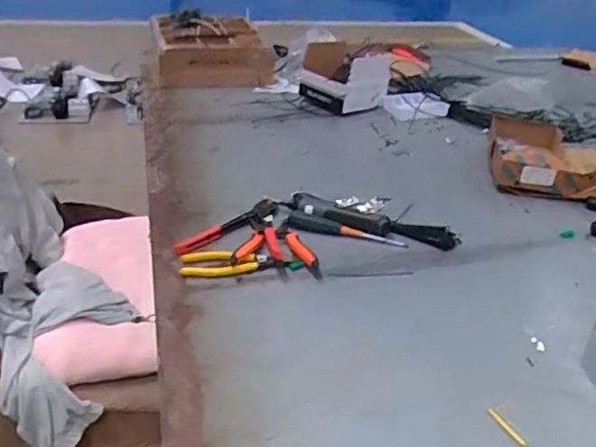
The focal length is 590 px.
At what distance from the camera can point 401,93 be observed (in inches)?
57.12

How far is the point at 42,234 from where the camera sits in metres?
1.03

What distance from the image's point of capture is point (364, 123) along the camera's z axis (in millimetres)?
1309

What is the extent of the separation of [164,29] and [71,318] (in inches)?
36.10

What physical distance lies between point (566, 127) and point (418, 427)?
1005 millimetres

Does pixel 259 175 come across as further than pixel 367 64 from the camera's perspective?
No

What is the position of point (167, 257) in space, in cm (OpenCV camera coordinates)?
(-17.9, 4.7, 82.8)

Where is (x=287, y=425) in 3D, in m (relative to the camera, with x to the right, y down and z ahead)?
(-0.011, 0.201, 0.590)

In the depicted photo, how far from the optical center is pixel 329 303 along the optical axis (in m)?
0.75

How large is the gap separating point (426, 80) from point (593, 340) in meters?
1.02

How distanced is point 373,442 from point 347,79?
922 millimetres

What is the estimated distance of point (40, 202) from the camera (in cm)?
103.6

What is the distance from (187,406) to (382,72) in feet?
3.28

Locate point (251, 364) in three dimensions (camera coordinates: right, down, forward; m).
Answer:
(-0.050, 0.155, 0.656)

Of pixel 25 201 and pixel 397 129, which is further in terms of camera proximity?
pixel 397 129

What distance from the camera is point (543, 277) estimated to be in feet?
2.74

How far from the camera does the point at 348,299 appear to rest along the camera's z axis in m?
0.75

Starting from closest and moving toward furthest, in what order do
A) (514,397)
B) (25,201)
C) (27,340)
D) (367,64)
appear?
(514,397) → (27,340) → (25,201) → (367,64)

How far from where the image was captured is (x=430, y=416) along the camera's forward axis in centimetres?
60.8

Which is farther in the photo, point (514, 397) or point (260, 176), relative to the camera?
point (260, 176)

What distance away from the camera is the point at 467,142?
1270 millimetres

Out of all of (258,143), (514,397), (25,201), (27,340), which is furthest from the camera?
(258,143)

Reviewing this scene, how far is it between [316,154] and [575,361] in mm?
618
